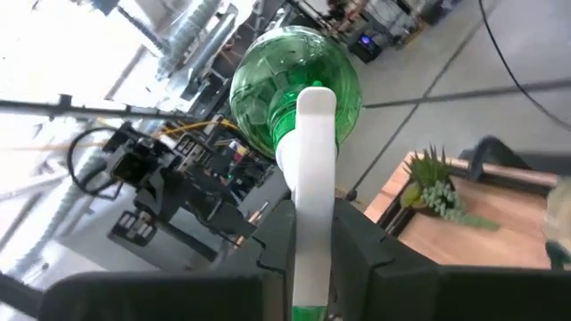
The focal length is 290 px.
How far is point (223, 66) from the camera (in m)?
5.356
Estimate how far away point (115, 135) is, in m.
0.460
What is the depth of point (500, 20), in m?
2.548
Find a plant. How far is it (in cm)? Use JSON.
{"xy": [426, 168], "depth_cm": 56.6}
